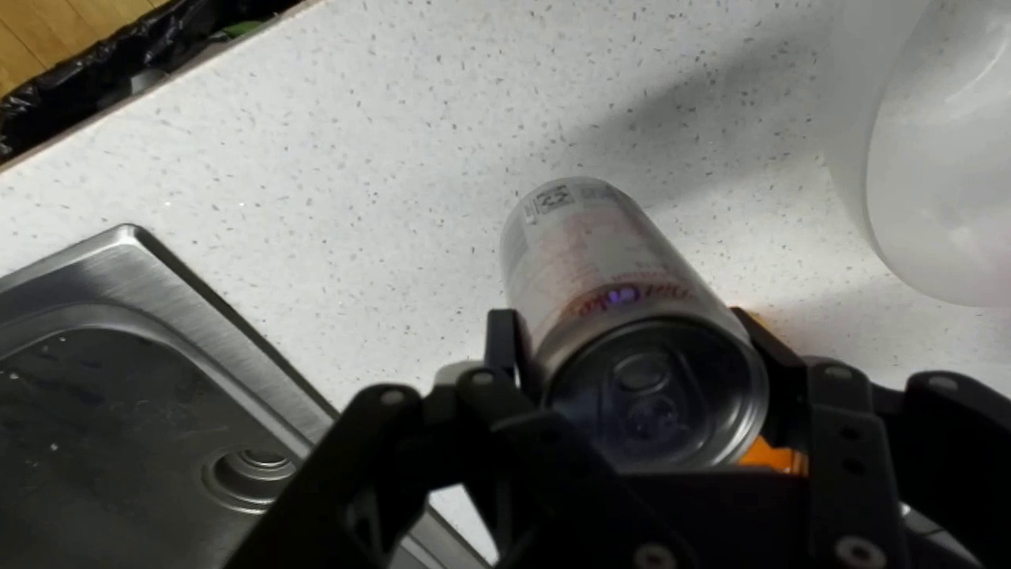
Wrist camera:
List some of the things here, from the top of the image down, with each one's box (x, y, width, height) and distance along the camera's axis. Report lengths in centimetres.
translucent plastic container: [819, 0, 192, 306], 28.9 cm
black plastic bag: [0, 0, 299, 164], 59.7 cm
stainless steel sink: [0, 226, 486, 343], 53.4 cm

